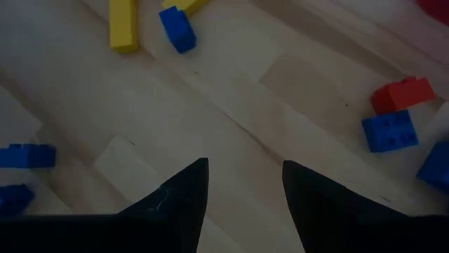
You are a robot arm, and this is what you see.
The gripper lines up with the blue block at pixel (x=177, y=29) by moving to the left.
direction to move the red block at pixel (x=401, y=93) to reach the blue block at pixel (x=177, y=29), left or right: left
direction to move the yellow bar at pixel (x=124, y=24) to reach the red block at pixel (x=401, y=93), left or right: right
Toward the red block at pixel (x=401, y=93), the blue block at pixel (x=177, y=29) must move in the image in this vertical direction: down.
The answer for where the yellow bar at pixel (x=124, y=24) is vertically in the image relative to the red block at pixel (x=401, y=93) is up.
